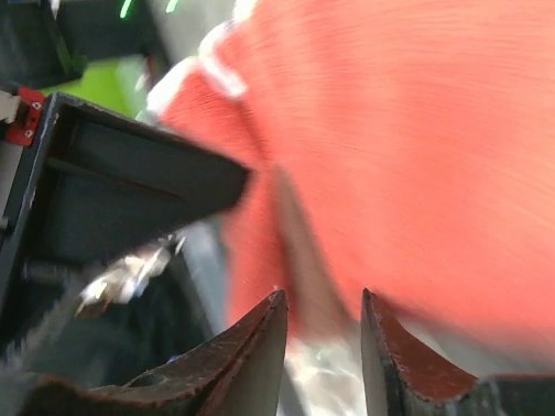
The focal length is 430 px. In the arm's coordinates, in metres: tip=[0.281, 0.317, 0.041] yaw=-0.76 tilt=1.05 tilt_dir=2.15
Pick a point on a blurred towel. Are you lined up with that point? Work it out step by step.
Blurred towel: at (471, 151)
Where the gripper would land if lowered vertically: (374, 280)
Offset right in the image ≈ 0.031 m
Offset up in the image ≈ 0.062 m
Image right, in the arm's axes = (cos(yaw), sin(yaw)) = (cos(-0.76), sin(-0.76)) = (0.725, -0.689)
Image up, in the arm's axes = (-sin(yaw), cos(yaw)) = (0.689, 0.725)
Move = offset right · image right + offset up · image up = 0.031 · (0.725, -0.689) + 0.062 · (0.689, 0.725) = (0.065, 0.024) m
New position = tip + move = (0.281, 0.317) + (0.065, 0.024) = (0.346, 0.341) m
Length of the move = √(0.065² + 0.024²) = 0.069 m
Lined up (within 0.02 m)? 0.069 ≥ 0.02, so no
